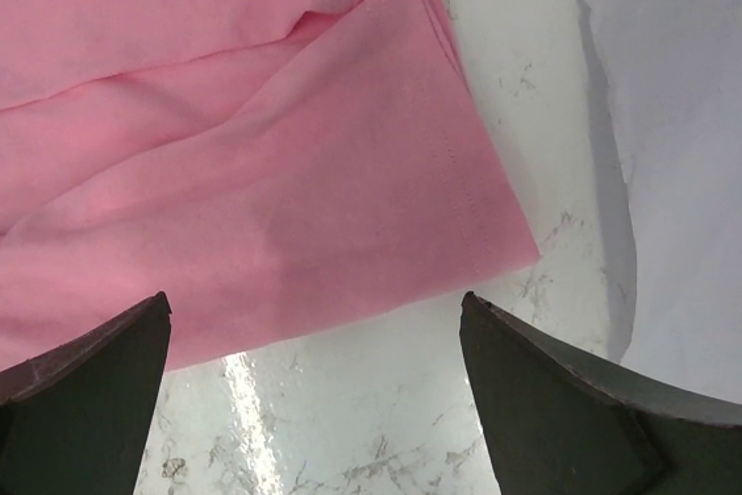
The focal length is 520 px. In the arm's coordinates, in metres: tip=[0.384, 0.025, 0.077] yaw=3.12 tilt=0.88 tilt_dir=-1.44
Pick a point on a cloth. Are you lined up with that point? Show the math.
Cloth: at (215, 113)
Going straight down, the gripper lands at: (340, 292)
Offset right in the picture ≈ -0.054 m
Offset up in the picture ≈ 0.075 m
Picture right, in the arm's axes = (cos(yaw), sin(yaw)) = (cos(3.12), sin(3.12)) = (-1.000, 0.022)
Picture up, in the arm's axes = (-sin(yaw), cos(yaw)) = (-0.022, -1.000)
Move = offset right * picture right + offset up * picture up = -0.054 * (-1.000, 0.022) + 0.075 * (-0.022, -1.000) = (0.052, -0.076) m
Target = tip + move = (0.384, 0.025) + (0.052, -0.076) = (0.436, -0.051) m
Length of the move = sqrt(0.052^2 + (-0.076)^2) = 0.092 m
Lined up (within 0.02 m)? 0.092 >= 0.02, so no
